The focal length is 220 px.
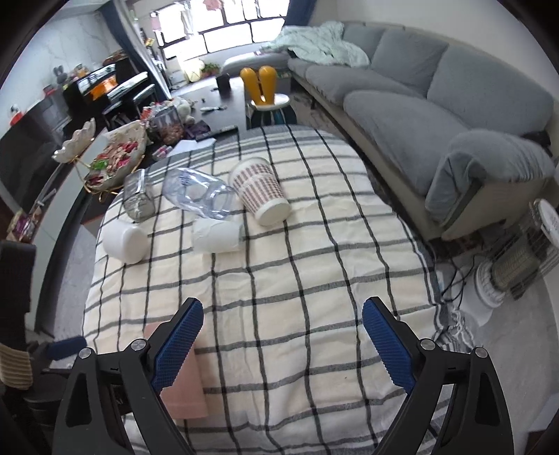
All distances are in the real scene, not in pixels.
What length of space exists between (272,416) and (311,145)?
1.559 feet

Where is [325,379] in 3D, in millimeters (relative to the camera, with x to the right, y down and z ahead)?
(48, 153, 201)

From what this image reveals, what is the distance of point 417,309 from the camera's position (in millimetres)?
227

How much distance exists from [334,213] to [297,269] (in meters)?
0.109

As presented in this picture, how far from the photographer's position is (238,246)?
28.8 centimetres

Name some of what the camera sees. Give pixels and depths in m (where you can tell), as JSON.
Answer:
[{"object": "patterned paper cup", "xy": [260, 189], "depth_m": 0.289}, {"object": "pink cup", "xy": [182, 385], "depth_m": 0.185}, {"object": "glass", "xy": [138, 196]}, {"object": "white cup", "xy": [124, 242], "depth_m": 0.270}, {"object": "clear plastic bottle", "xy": [199, 194]}, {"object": "checked cloth", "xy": [314, 280], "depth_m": 0.269}]

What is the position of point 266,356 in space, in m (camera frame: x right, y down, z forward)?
(-0.018, 0.132, 0.221)

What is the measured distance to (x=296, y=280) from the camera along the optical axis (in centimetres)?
27.2

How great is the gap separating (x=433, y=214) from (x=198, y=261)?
0.628m

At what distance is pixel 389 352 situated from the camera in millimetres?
77

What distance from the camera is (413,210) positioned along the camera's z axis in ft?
2.215

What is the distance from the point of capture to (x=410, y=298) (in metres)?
0.238

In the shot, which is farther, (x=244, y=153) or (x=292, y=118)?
(x=292, y=118)

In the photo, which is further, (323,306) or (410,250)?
(410,250)

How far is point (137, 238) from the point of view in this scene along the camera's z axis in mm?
288

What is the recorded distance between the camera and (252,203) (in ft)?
0.959

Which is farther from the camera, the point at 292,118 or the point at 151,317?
the point at 292,118

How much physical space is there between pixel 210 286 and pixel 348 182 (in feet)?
0.924
